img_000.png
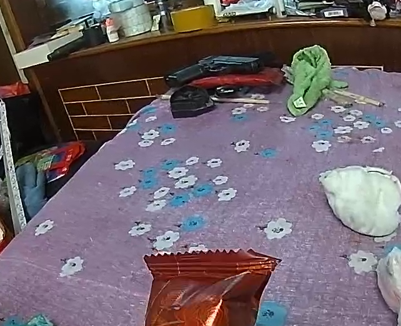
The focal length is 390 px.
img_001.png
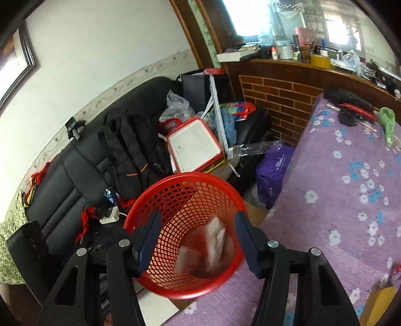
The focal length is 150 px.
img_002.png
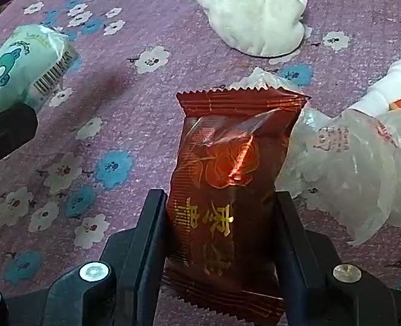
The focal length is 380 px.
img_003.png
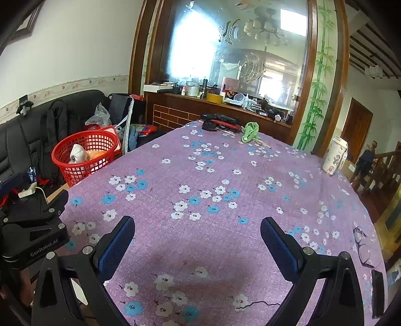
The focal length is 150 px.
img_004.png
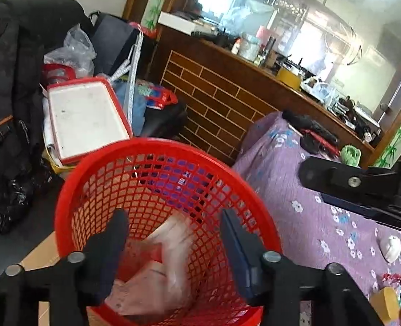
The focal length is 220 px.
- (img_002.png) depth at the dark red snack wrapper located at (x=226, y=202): 10 centimeters.
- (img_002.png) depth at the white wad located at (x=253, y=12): 21 centimeters.
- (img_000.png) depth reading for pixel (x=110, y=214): 40 centimeters.
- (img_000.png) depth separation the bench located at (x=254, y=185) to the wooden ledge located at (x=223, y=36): 48 centimeters.
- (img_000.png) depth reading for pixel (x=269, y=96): 62 centimeters.
